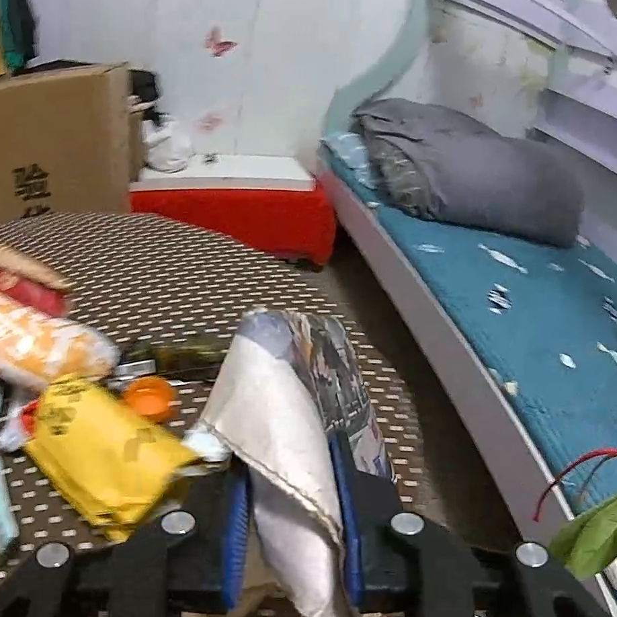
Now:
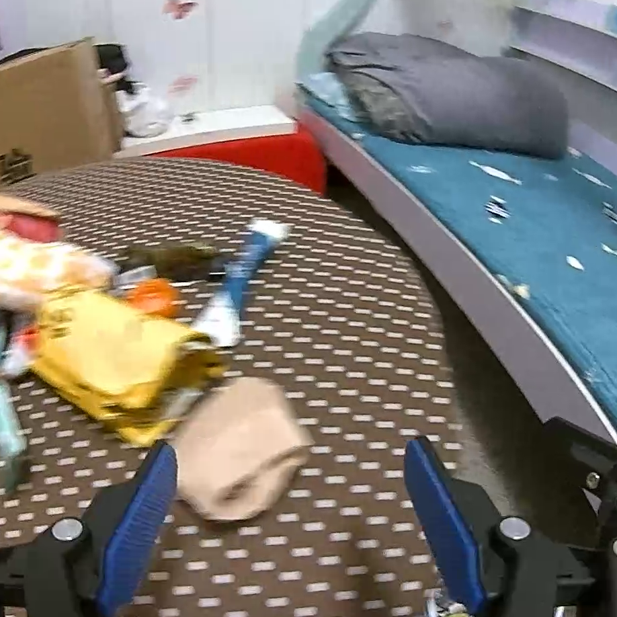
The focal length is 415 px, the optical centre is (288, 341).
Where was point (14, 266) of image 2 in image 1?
[18, 344]
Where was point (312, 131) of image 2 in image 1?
[329, 191]
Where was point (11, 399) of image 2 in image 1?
[4, 472]
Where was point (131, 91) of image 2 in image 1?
[158, 123]
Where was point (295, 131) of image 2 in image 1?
[312, 189]
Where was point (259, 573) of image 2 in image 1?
out of view
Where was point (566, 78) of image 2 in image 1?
[586, 166]
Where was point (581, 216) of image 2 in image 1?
[580, 311]
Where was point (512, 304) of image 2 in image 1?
[500, 401]
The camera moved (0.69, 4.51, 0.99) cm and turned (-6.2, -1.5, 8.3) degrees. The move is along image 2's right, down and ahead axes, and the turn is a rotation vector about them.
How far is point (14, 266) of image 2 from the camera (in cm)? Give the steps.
Match in image 1: (18, 344)
Lens distortion: too large to triangulate
Depth by eye ≈ 19.9 cm
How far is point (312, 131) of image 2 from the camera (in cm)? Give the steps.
Match in image 1: (329, 191)
Lens distortion: too large to triangulate
Depth by eye ≈ 152.8 cm
